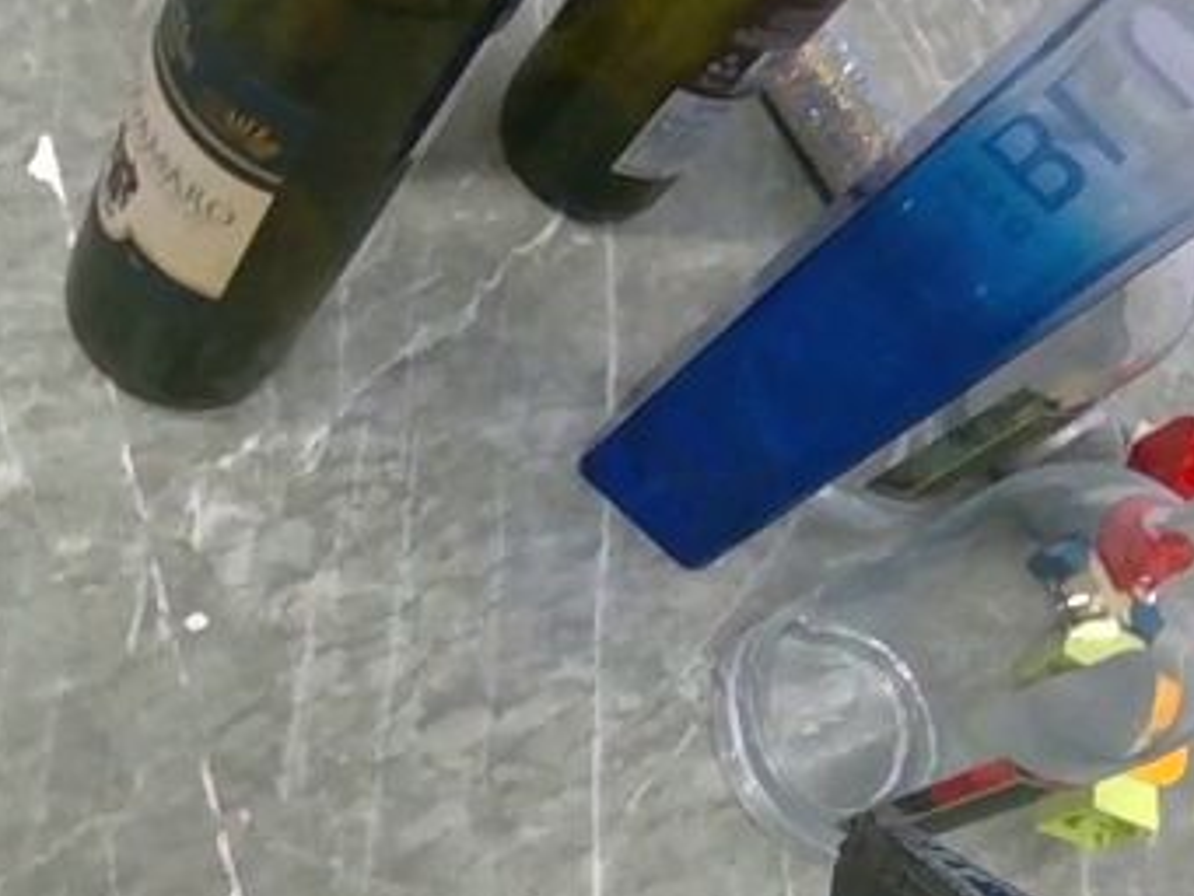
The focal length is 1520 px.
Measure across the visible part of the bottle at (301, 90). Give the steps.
True span ≈ 6.8 cm
Opposite edges: (155, 35), (420, 136)
Apparent span = sqrt((420 - 155)^2 + (136 - 35)^2) = 284 px
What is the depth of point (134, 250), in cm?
41.8
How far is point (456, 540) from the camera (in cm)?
51.3
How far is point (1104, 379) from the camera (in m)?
0.495
